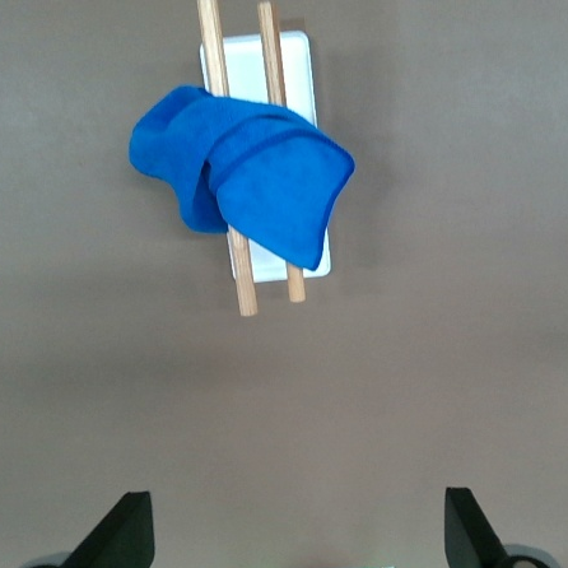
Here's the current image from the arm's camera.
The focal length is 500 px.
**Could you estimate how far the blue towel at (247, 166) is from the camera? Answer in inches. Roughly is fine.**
Looking through the camera, the blue towel at (247, 166) is about 15 inches away.

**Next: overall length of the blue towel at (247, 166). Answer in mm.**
From one end to the other, the blue towel at (247, 166) is roughly 175 millimetres.

